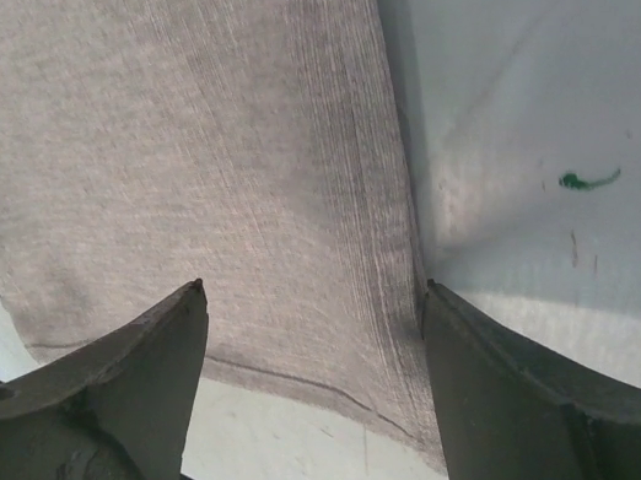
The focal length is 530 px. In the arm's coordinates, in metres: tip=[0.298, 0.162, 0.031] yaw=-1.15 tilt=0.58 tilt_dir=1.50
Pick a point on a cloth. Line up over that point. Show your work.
Cloth: pixel (124, 90)
Going straight down, the gripper lands at: (340, 260)
Offset right in the image: about -0.080 m
Offset up in the image: about 0.038 m
Image right, in the arm's axes = (cos(yaw), sin(yaw)) = (cos(-1.15), sin(-1.15)) = (0.408, -0.913)
Image up, in the arm's axes = (-sin(yaw), cos(yaw)) = (0.913, 0.408)
Move = offset right * image right + offset up * image up = -0.080 * (0.408, -0.913) + 0.038 * (0.913, 0.408) = (0.002, 0.089) m
Target = tip + move = (0.298, 0.162) + (0.002, 0.089) = (0.300, 0.251) m
Length of the move = sqrt(0.002^2 + 0.089^2) = 0.089 m
Lined up to begin with (within 0.02 m)? 0.089 >= 0.02, so no
